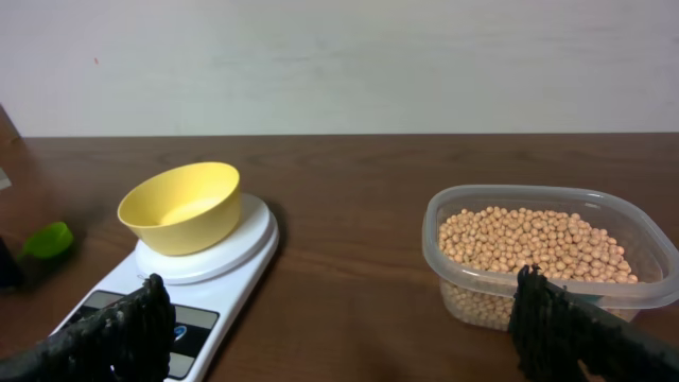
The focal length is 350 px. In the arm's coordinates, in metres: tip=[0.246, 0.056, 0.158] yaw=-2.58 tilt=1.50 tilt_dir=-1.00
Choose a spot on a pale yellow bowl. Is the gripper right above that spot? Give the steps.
Pale yellow bowl: pixel (180, 210)
Where the gripper would land: below the image
Error right in the image ≈ -0.189 m
Error up in the image ≈ 0.255 m
Image right, in the arm's axes = (cos(yaw), sin(yaw)) = (cos(-2.58), sin(-2.58)) = (-0.846, -0.533)
Image up, in the arm's axes = (-sin(yaw), cos(yaw)) = (0.533, -0.846)
Move = error right × image right + error up × image up = -0.189 × (-0.846, -0.533) + 0.255 × (0.533, -0.846) = (0.296, -0.115) m
New position = tip + move = (0.246, 0.056) + (0.296, -0.115) = (0.542, -0.059) m
Distance to move = √(0.296² + (-0.115)²) = 0.318 m
Lined up (within 0.02 m)? 0.318 ≥ 0.02, so no
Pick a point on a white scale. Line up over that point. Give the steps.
White scale: pixel (210, 276)
Where the gripper would land: below the image
Error right in the image ≈ -0.131 m
Error up in the image ≈ 0.164 m
Image right, in the arm's axes = (cos(yaw), sin(yaw)) = (cos(-2.58), sin(-2.58)) = (-0.846, -0.533)
Image up, in the arm's axes = (-sin(yaw), cos(yaw)) = (0.533, -0.846)
Move = error right × image right + error up × image up = -0.131 × (-0.846, -0.533) + 0.164 × (0.533, -0.846) = (0.198, -0.069) m
New position = tip + move = (0.246, 0.056) + (0.198, -0.069) = (0.444, -0.013) m
Distance to move = √(0.198² + (-0.069)²) = 0.210 m
Lined up before the move (within 0.02 m)? 0.210 ≥ 0.02, so no
